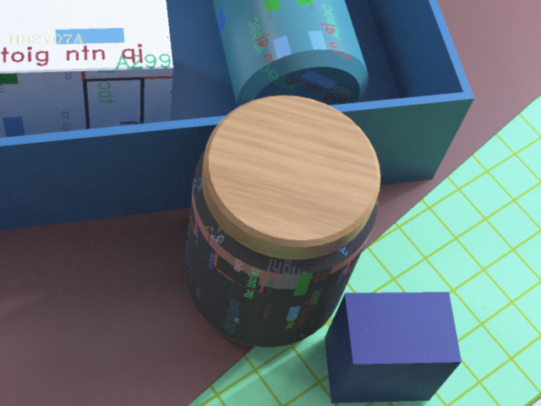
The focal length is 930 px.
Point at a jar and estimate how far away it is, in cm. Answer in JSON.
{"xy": [279, 219], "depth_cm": 36.9}
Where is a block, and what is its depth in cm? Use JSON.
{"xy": [390, 347], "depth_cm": 40.8}
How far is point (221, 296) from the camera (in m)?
0.417
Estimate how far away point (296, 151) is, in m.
0.386
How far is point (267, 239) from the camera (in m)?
0.365
